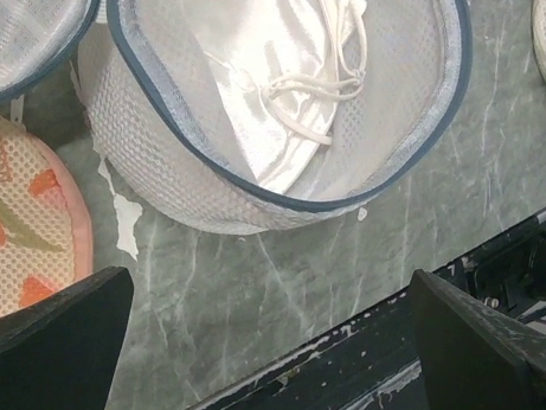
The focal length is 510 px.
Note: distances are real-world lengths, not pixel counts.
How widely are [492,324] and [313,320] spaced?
0.912ft

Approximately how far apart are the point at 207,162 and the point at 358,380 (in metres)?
0.27

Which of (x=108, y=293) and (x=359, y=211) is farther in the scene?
(x=359, y=211)

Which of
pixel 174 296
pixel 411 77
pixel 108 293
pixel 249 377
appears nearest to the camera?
pixel 108 293

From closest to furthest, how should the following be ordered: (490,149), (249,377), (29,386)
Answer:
(29,386), (249,377), (490,149)

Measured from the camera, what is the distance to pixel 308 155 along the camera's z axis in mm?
301

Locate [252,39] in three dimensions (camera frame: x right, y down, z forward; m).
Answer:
(-0.011, -0.093, 0.291)

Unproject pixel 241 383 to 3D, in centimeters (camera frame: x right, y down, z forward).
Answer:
(-2.1, 12.0, 34.1)

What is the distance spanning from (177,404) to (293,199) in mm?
194

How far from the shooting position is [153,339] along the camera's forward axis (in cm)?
30.9

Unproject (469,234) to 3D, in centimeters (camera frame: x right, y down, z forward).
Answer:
(17.7, 2.6, 45.3)

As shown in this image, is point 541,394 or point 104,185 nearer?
point 541,394

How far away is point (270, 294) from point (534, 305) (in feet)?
0.98

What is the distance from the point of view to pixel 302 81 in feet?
0.97

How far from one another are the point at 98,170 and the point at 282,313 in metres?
0.15

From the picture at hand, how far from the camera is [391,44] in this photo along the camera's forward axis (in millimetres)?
273

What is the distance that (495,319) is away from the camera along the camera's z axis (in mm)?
99

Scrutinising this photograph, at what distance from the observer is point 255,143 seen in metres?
0.29

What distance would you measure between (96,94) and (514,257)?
398 mm

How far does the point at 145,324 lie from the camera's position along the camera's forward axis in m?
0.31

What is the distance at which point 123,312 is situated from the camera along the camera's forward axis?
0.15m

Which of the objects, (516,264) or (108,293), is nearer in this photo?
(108,293)

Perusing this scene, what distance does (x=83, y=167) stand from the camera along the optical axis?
28.6 cm
